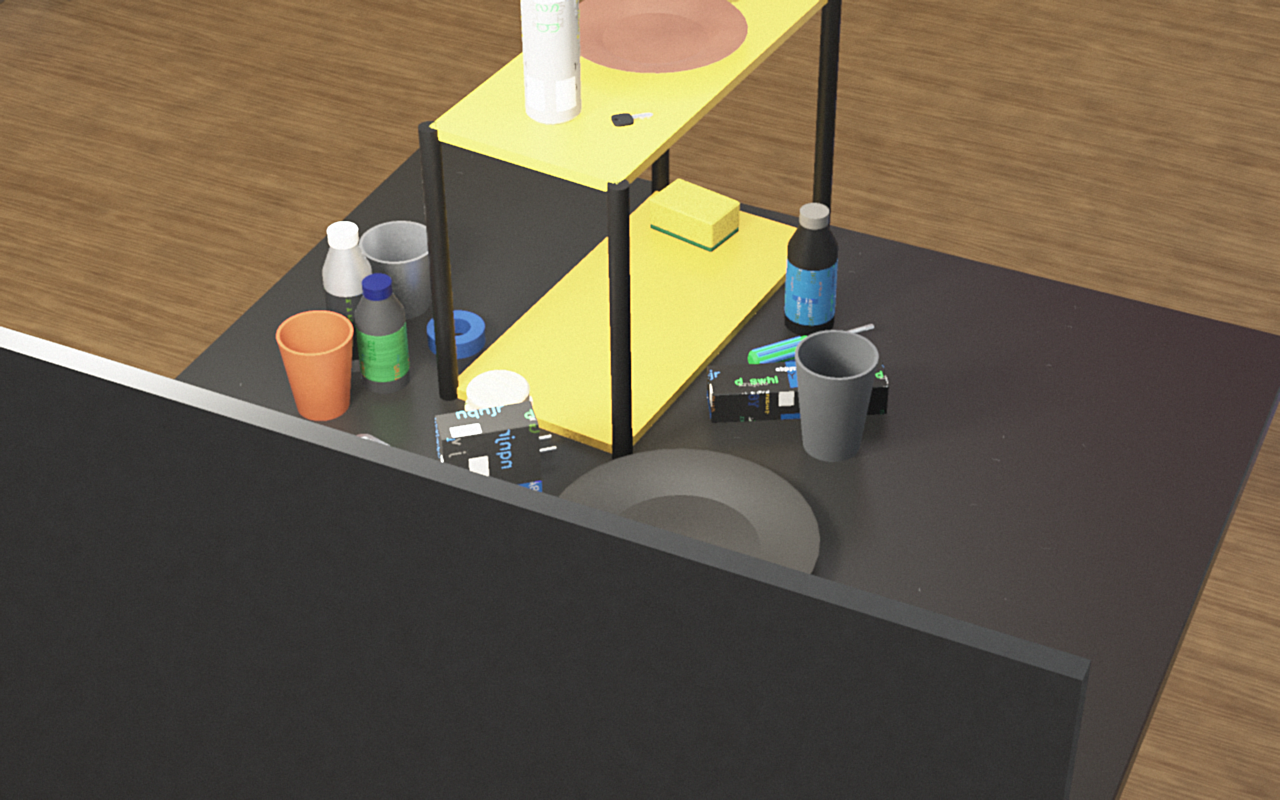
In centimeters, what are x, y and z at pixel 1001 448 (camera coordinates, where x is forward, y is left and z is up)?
(219.4, -35.9, -4.8)

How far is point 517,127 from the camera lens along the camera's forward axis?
2.074m

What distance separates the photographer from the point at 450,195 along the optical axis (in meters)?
2.573

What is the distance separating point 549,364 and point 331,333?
227 millimetres

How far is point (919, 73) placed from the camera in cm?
434.8

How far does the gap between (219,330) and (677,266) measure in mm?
1453

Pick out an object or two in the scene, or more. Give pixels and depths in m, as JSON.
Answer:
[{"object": "key", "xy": [628, 118], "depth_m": 2.079}, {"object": "plate", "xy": [659, 34], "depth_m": 2.208}]

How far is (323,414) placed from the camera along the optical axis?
223.3cm

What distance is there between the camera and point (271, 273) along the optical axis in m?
3.814

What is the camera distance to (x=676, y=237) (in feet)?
8.114

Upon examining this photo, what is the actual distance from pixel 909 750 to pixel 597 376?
0.866m

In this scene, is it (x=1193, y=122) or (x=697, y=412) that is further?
(x=1193, y=122)

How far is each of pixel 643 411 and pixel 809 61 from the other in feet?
7.518

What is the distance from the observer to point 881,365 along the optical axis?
224.4 cm

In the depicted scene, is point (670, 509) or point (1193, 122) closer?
point (670, 509)

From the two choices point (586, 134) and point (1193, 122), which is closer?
point (586, 134)

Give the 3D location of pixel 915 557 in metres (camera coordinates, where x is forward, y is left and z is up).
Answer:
(2.067, -0.258, -0.147)

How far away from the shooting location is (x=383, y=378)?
89.04 inches
